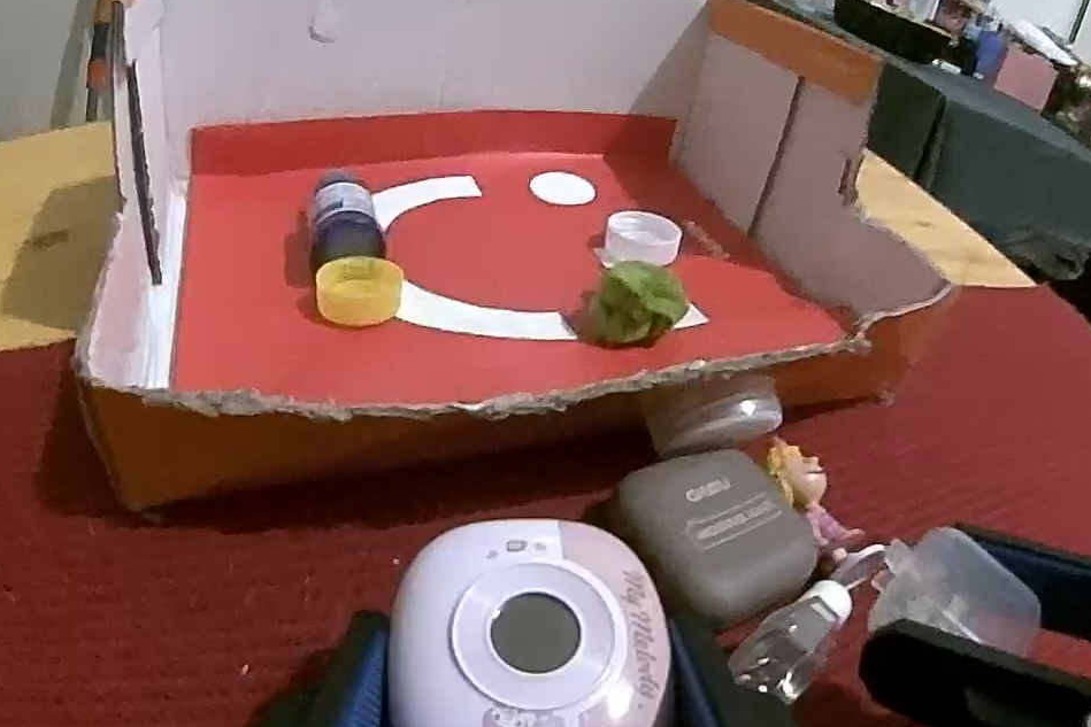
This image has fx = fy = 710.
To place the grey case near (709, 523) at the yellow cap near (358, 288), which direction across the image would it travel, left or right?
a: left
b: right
a
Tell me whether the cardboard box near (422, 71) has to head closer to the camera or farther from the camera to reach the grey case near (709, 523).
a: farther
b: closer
b
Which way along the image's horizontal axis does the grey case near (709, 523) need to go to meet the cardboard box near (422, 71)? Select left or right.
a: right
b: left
b
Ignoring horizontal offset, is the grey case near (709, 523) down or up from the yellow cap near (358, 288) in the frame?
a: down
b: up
a
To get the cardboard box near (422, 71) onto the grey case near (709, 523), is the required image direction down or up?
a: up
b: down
b
